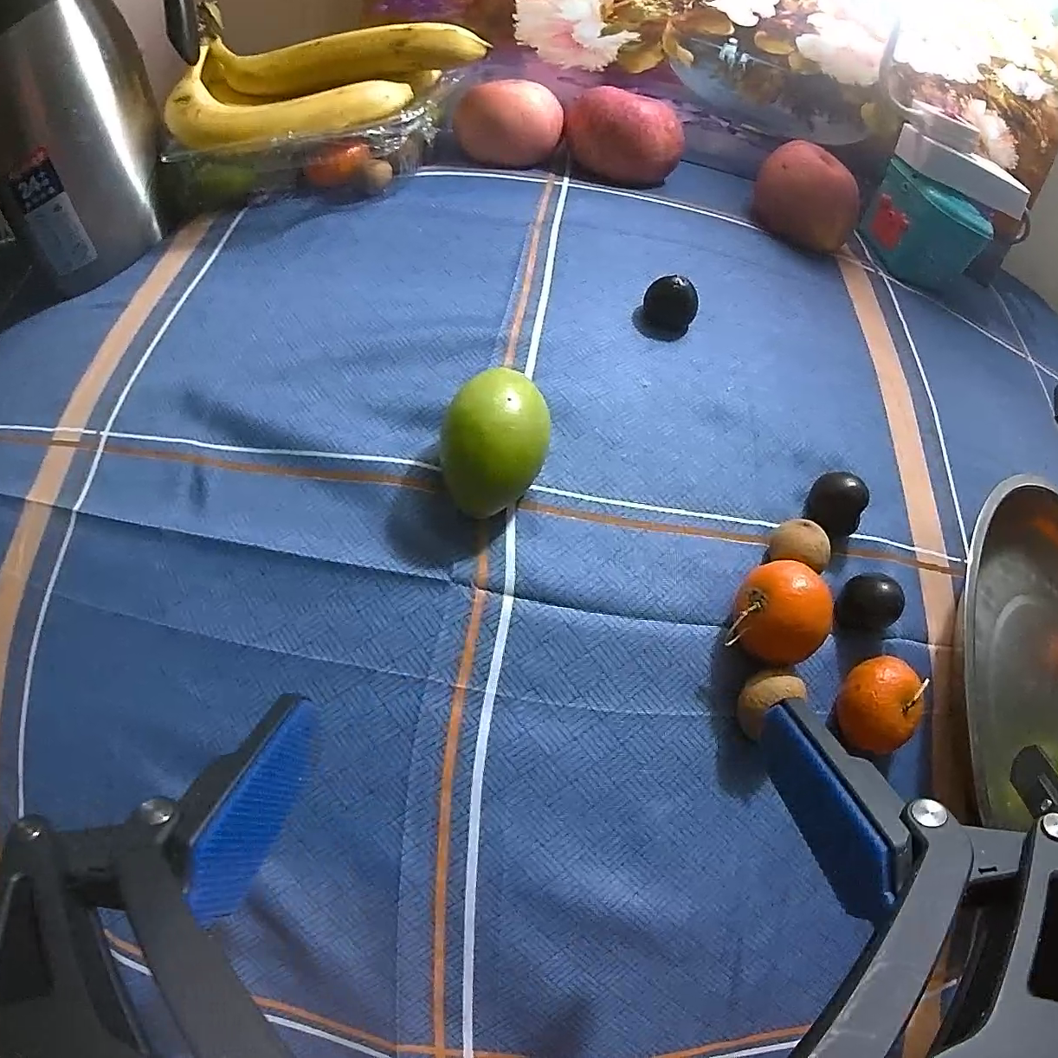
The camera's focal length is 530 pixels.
need distance the green fruit at x=495, y=430 to the teal box at x=924, y=231

The green fruit at x=495, y=430 and the teal box at x=924, y=231 sit about 357 millimeters from each other.

Judging by the image, how wide do you think the green fruit at x=495, y=430 is?

Edge to edge, the green fruit at x=495, y=430 spans 37 millimeters.

Estimate depth: the orange at x=880, y=704.

From the lens, the orange at x=880, y=704 is about 152 millimeters away.

